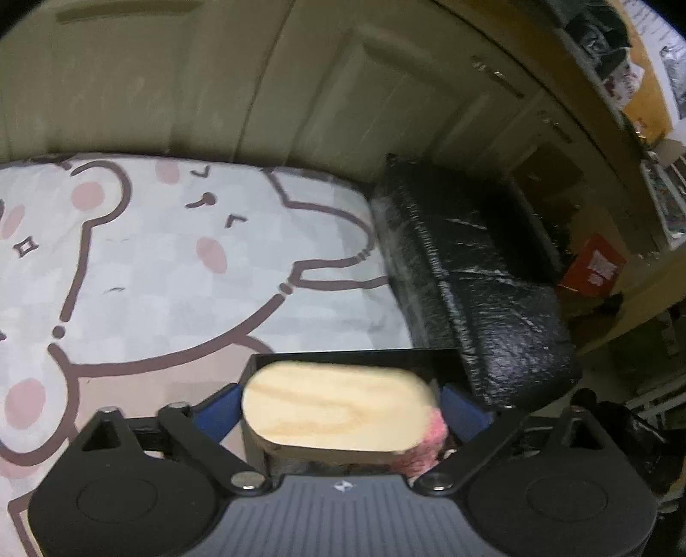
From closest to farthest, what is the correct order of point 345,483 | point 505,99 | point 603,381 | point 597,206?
point 345,483 → point 505,99 → point 597,206 → point 603,381

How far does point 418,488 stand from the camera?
0.059m

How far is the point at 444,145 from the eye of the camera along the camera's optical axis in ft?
1.361

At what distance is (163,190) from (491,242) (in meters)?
0.407

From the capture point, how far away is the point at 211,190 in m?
0.329

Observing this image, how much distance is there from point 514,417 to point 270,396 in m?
0.097

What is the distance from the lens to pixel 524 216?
1.327ft

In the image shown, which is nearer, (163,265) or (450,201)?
(163,265)

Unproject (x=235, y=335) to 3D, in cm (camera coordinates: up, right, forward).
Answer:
(-1.9, -9.4, 27.1)

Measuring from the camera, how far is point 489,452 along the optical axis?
0.229 ft

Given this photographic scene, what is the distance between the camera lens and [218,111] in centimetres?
30.0

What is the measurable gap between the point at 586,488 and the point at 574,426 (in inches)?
1.46

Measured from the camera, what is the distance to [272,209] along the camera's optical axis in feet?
1.171

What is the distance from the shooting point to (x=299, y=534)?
0.151ft

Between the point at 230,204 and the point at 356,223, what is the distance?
166 millimetres

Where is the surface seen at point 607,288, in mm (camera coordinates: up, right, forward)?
(53, 566, 509)

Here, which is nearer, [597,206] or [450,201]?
[450,201]

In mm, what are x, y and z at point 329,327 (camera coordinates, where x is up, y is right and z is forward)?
(-13, -14, 320)

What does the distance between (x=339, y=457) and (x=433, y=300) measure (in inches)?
9.32

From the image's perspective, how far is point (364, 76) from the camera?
0.972ft

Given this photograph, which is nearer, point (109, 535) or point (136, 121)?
point (109, 535)

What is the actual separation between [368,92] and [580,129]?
1.282 ft

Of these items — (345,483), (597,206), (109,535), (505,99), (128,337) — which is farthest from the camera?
(597,206)
